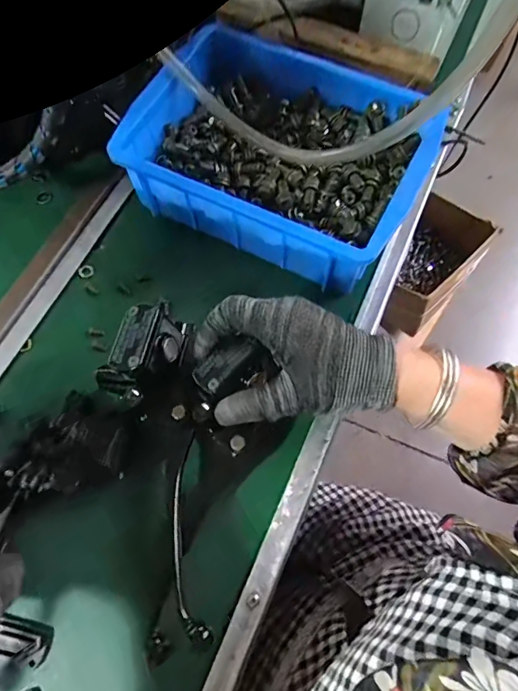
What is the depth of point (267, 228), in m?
0.383
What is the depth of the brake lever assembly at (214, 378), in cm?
30.5
